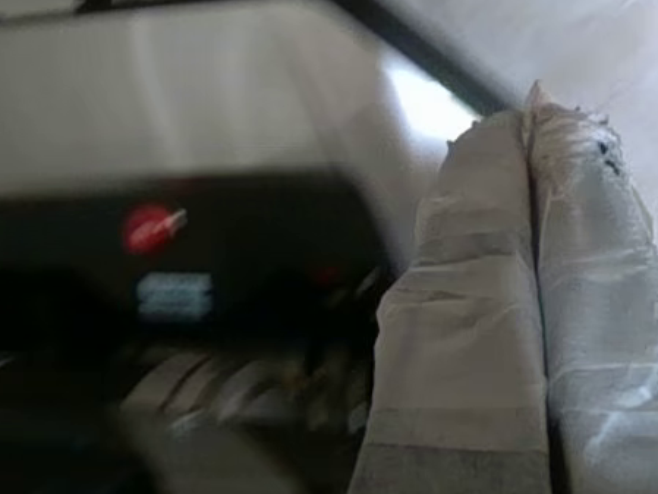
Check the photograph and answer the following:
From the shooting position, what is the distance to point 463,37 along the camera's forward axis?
2.424 feet

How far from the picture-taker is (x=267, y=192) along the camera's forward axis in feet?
1.736

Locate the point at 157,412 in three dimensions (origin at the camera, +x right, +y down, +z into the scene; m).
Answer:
(-0.075, 0.073, 0.442)

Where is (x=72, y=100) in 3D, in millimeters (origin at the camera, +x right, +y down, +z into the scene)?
(-146, -86, 568)

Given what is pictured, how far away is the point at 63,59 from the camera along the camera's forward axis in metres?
0.563

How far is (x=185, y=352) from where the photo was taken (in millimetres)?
560

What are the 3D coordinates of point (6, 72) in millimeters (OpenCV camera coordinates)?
(-188, -104, 583)

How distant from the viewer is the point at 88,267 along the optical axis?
596 millimetres

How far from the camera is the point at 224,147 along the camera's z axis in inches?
21.00

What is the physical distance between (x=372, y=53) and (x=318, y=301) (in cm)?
14.8

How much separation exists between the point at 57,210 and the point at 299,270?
6.20 inches

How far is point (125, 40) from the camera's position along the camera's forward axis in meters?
0.543

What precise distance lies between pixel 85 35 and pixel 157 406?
0.749ft

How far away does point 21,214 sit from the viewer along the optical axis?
1.983 ft

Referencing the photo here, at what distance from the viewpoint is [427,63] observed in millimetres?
494
